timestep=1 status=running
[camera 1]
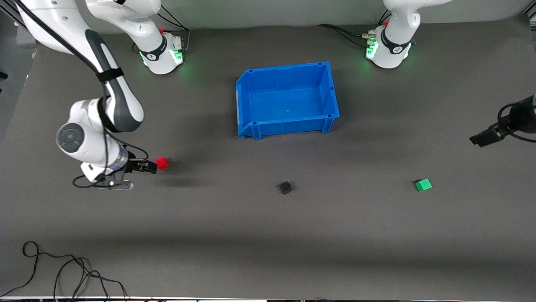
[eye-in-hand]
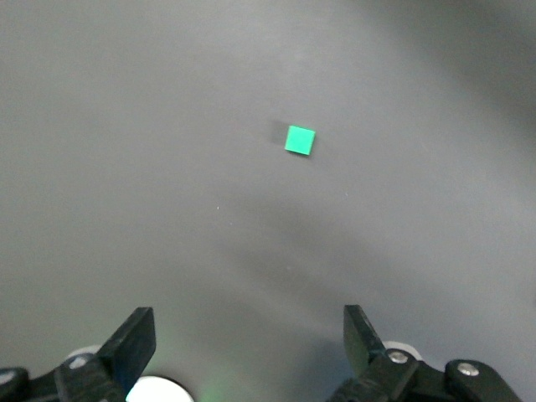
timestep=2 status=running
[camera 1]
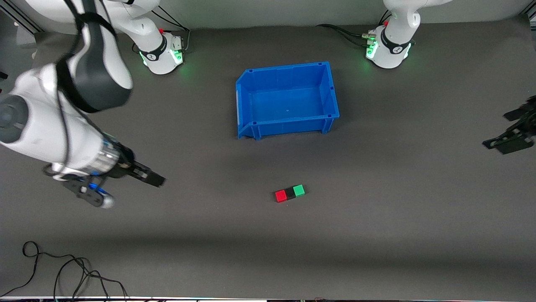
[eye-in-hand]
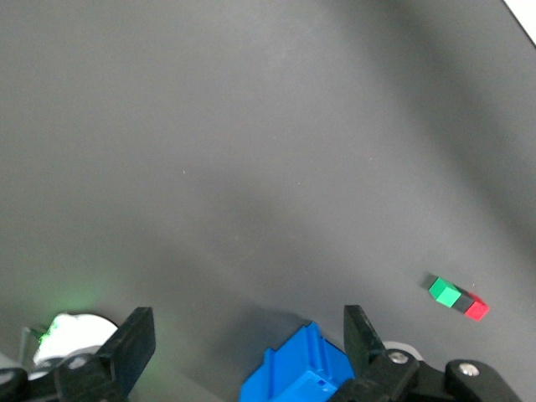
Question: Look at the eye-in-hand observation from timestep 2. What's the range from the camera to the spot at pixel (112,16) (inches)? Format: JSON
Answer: {"estimate_in": 20.4}

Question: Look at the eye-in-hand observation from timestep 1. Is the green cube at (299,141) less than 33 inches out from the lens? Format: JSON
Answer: {"estimate": true}

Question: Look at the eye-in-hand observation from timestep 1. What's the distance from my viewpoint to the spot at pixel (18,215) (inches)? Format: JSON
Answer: {"estimate_in": 22.9}

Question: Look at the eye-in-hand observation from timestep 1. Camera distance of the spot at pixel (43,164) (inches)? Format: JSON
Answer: {"estimate_in": 21.6}

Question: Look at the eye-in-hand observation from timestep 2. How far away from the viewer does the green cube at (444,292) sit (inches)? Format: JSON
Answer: {"estimate_in": 24.5}

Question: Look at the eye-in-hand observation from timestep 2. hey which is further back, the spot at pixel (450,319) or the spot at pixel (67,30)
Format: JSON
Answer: {"estimate": "spot at pixel (450,319)"}

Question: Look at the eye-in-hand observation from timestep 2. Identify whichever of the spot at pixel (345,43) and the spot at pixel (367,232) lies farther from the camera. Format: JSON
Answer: {"estimate": "spot at pixel (367,232)"}

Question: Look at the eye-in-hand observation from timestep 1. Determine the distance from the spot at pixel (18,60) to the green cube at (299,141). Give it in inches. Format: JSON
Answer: {"estimate_in": 18.0}

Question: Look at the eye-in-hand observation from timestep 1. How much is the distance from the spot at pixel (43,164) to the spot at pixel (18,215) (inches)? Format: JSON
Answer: {"estimate_in": 4.5}

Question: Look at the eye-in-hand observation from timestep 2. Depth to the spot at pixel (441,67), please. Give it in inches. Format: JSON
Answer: {"estimate_in": 20.7}

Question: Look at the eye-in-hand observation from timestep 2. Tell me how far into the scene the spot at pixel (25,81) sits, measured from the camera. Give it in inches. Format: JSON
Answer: {"estimate_in": 21.8}

